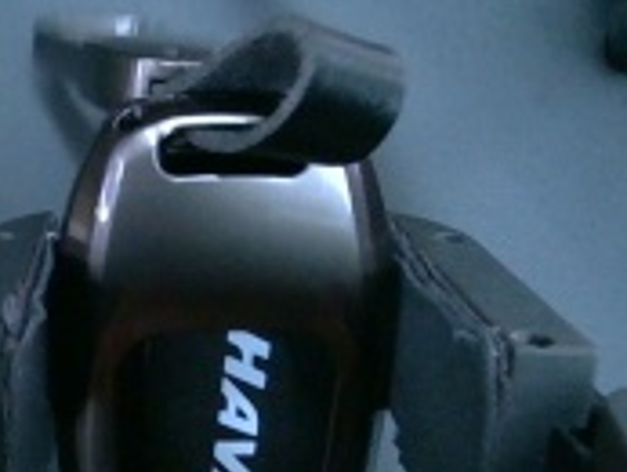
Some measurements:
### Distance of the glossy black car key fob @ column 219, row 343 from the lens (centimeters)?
8.1

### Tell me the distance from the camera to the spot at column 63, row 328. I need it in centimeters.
8.1

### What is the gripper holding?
A key fob with a strap

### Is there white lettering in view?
Yes, there are white letters on the dark panel.

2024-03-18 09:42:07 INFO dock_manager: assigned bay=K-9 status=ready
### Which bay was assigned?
The assigned bay was K-9.

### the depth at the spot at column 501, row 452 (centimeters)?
7.4

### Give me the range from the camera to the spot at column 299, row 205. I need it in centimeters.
8.2

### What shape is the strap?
A curved loop

